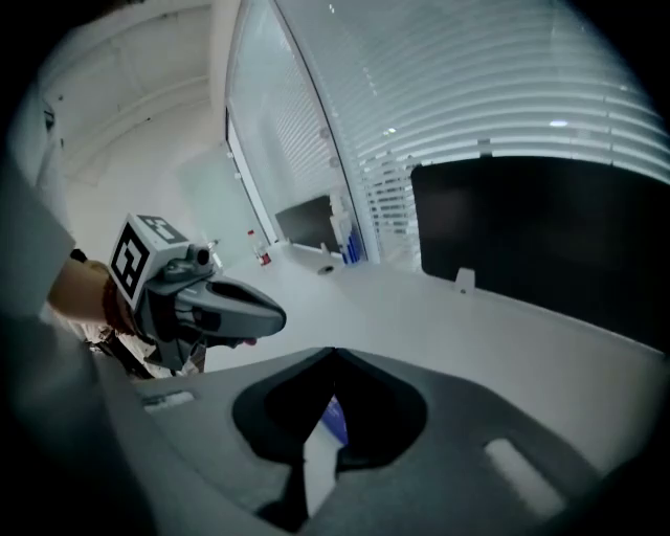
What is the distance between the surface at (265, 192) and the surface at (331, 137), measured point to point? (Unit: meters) 0.952 meters.
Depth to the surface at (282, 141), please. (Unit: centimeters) 59.9 centimeters.
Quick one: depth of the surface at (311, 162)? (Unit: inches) 20.8 inches.
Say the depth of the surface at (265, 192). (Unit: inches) 44.5 inches.
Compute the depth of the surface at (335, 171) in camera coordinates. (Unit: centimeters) 44.7 centimeters.
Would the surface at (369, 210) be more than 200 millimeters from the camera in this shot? Yes.
